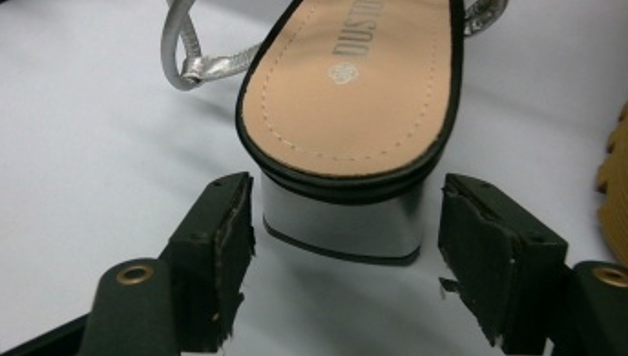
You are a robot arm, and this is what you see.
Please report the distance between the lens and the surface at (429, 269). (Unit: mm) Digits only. 123
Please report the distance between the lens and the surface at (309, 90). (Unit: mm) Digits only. 95
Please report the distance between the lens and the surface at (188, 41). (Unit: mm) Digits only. 150
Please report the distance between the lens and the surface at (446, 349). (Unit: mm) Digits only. 111
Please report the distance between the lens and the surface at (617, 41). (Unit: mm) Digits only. 172
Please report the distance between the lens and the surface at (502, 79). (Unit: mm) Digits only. 164
